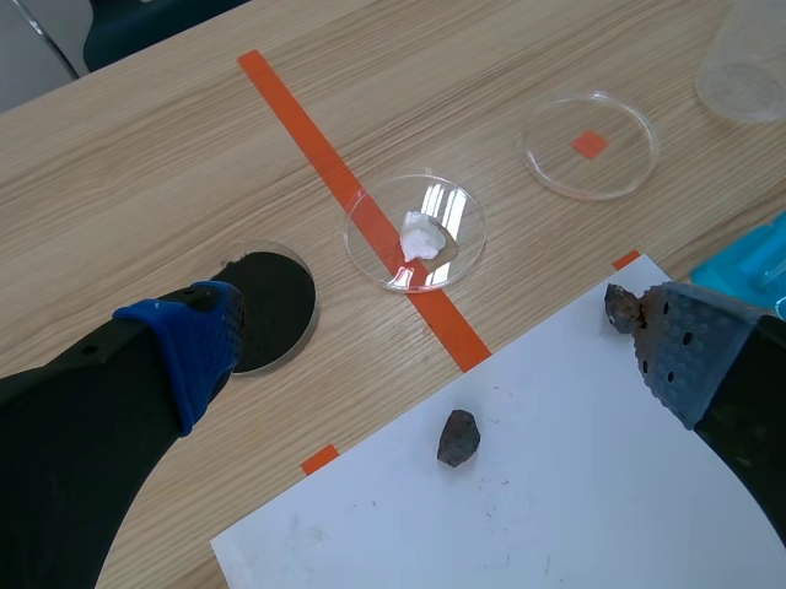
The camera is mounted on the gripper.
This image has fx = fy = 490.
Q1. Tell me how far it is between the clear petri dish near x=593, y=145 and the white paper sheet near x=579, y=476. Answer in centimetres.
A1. about 22.1 cm

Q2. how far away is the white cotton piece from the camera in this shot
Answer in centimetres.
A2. about 29.2 cm

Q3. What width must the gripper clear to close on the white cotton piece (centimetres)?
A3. about 2.5 cm

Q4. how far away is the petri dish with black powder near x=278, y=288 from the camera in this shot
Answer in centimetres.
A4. about 29.8 cm

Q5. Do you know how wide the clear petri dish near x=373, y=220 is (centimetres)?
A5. about 9.1 cm

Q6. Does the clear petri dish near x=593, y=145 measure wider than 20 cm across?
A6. no

